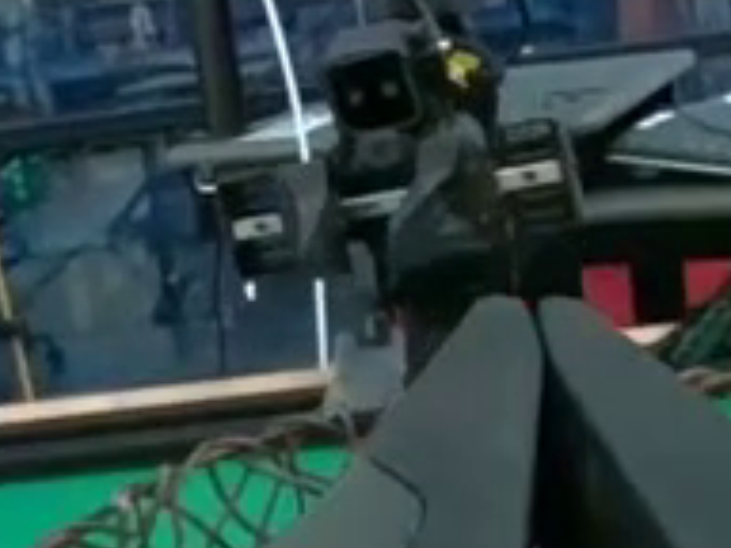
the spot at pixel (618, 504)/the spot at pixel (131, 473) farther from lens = spot at pixel (131, 473)
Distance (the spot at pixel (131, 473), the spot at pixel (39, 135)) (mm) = 2766
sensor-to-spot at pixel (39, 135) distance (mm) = 3405
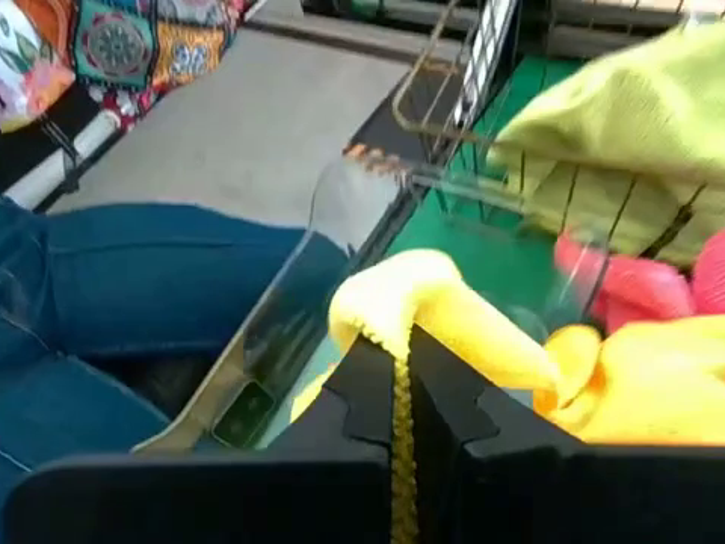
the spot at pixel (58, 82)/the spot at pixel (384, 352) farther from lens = spot at pixel (58, 82)
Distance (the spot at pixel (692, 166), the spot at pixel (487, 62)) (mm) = 203
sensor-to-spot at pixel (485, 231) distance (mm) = 384
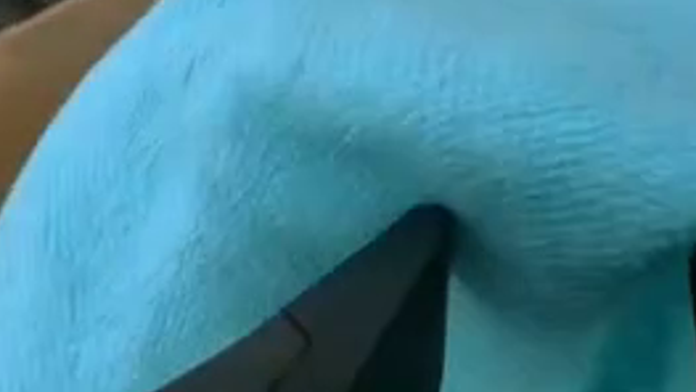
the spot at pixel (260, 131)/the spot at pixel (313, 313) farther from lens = spot at pixel (260, 131)
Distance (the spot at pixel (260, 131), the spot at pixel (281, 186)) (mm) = 7
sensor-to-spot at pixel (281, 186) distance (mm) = 107
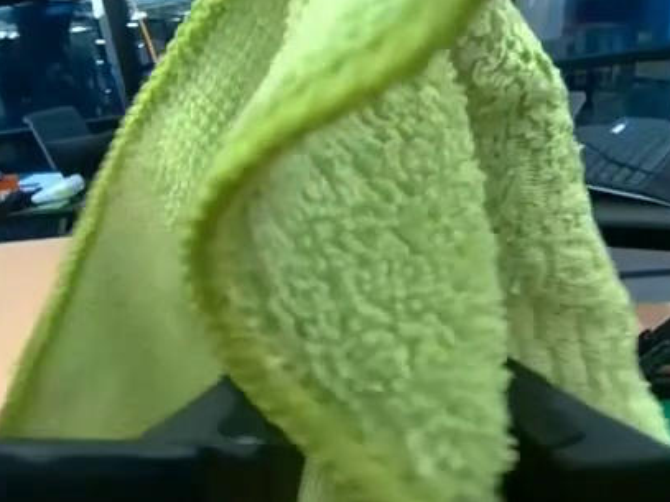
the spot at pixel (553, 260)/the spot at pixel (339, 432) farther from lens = spot at pixel (553, 260)
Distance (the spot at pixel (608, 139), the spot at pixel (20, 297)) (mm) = 1045
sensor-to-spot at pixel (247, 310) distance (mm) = 68
